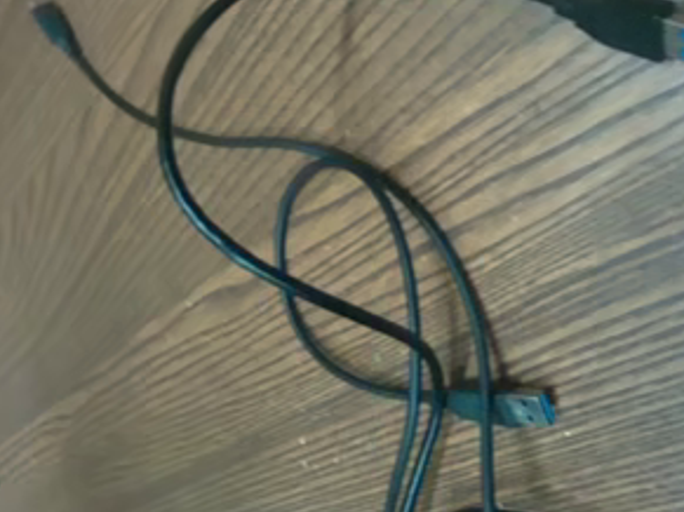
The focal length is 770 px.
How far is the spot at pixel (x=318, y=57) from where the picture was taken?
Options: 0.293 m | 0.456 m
0.293 m

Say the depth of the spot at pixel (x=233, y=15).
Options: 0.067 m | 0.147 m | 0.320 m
0.320 m

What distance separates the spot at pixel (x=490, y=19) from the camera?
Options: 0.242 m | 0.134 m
0.242 m

